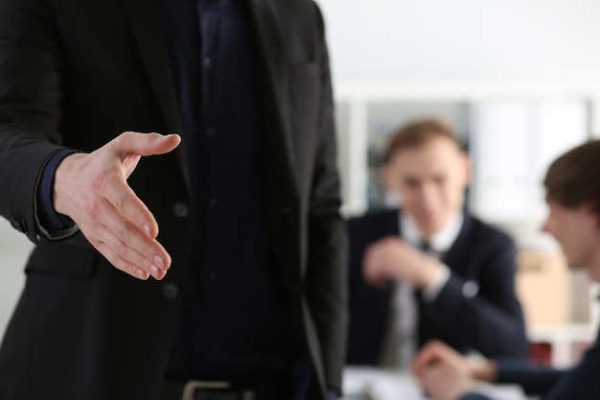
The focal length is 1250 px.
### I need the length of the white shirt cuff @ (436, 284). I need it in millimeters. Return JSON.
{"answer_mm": 103}

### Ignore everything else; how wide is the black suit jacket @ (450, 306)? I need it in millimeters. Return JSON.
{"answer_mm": 428}

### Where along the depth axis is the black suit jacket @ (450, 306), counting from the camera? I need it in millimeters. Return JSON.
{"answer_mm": 3134}

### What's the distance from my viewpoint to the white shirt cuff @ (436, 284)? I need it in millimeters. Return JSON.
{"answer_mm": 3143}

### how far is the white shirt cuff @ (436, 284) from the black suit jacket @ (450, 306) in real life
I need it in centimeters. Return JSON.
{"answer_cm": 6.5}

